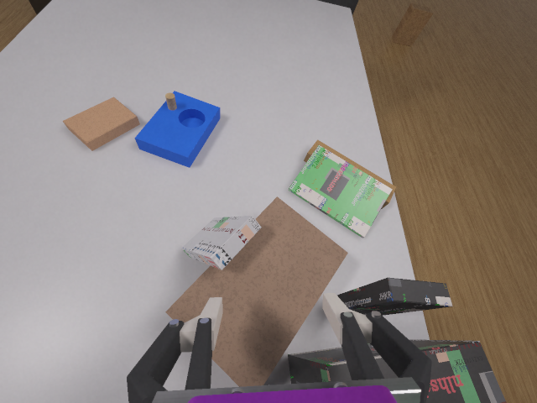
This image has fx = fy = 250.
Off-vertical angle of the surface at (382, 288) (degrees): 0
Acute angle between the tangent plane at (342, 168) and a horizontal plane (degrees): 17
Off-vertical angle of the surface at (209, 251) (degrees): 32
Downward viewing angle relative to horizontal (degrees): 60
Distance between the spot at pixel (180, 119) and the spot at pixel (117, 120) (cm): 7.3
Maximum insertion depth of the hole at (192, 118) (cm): 1.5
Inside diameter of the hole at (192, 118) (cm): 3.3
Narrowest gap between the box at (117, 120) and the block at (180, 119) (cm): 2.0
